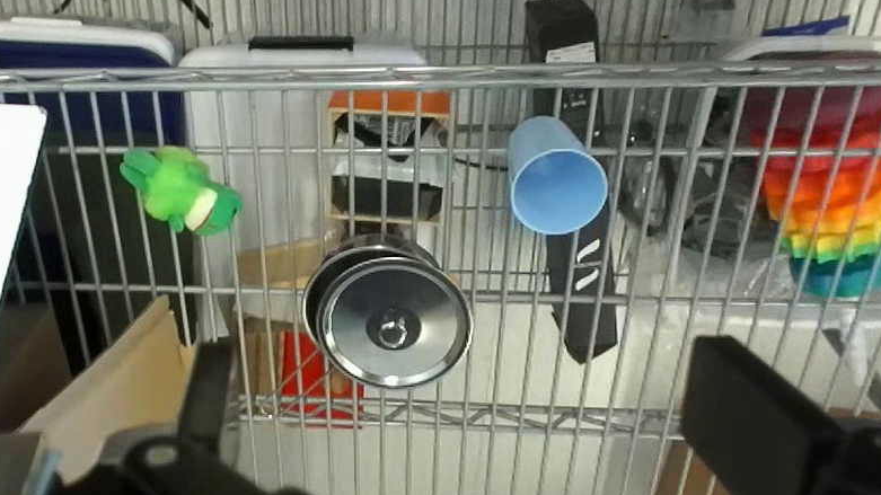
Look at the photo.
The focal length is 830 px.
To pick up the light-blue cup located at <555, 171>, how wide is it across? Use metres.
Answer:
Best guess: 0.050 m.
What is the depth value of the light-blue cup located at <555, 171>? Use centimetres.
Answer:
Maybe 44.6 cm.
